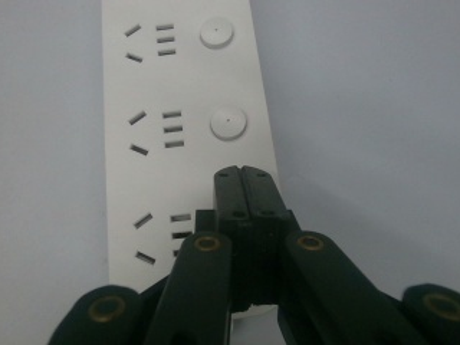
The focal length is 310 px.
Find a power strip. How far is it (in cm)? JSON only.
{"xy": [189, 125], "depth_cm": 12.5}
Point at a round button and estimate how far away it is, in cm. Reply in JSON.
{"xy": [216, 29], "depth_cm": 13.3}
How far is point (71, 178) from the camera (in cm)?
15.5
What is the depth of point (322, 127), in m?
0.155
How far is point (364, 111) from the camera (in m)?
0.156
